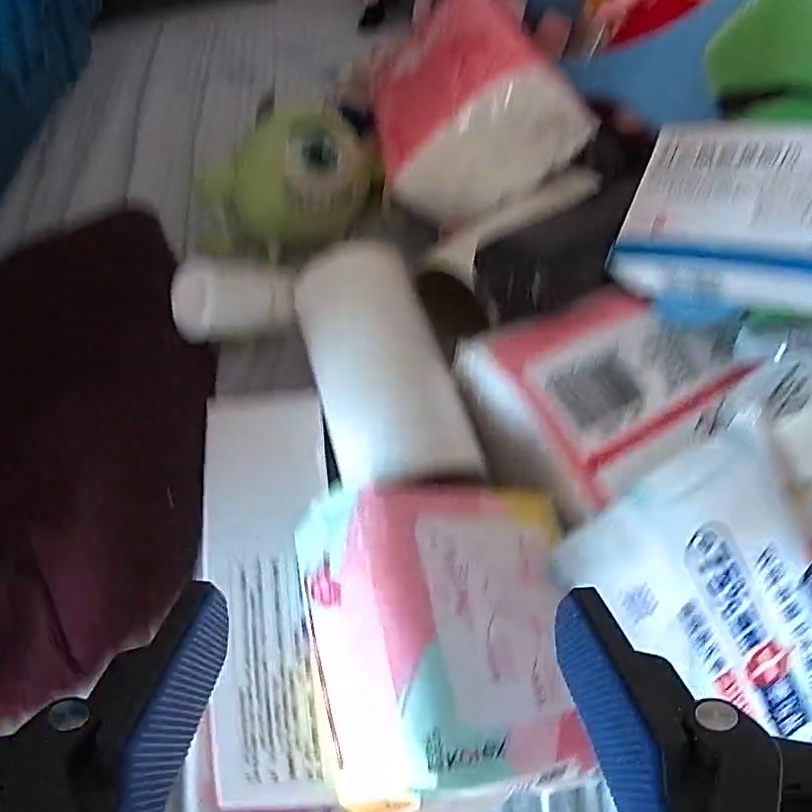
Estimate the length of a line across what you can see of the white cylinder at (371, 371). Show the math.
Real size ≈ 4.2 cm
Edge pixels: (317, 386), (440, 353)
Size in the image = √((440 - 317)² + (386 - 353)²) = 127 px
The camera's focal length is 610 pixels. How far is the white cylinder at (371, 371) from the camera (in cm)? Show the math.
Depth = focal length · real size / size in the image = 610 · 4.2 / 127 = 20.2 cm
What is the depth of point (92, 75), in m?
0.38
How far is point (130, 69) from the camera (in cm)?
38.3
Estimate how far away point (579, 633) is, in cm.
9.9
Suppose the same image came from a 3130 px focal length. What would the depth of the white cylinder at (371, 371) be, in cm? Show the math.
Depth = focal length · real size / size in the image = 3130 · 4.2 / 127 = 103.5 cm
